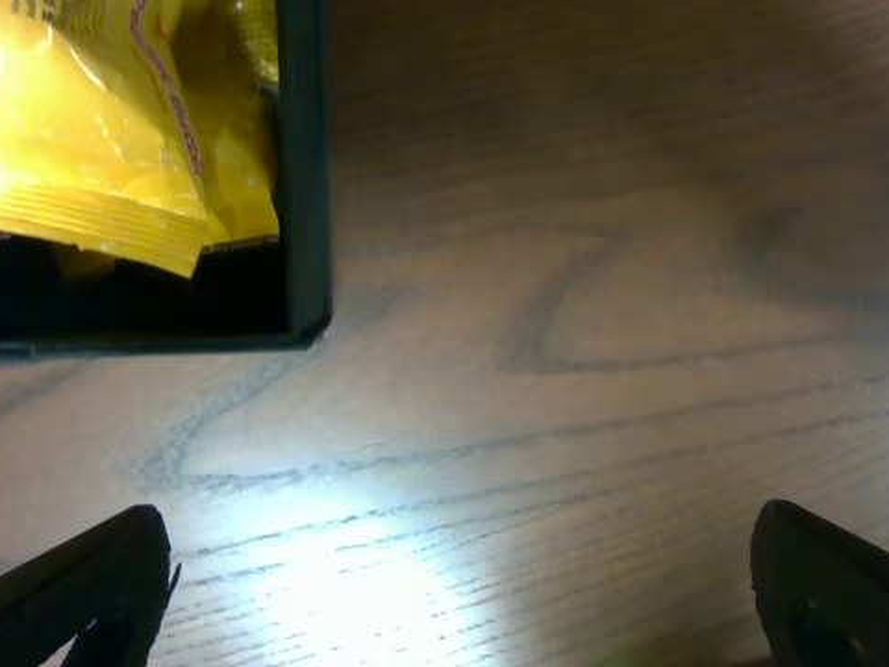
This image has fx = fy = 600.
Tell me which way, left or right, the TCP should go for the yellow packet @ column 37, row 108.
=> Left
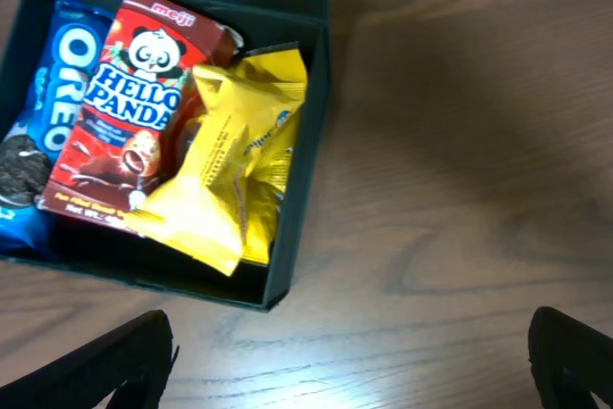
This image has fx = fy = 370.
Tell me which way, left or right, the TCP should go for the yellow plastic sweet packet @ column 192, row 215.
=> Left
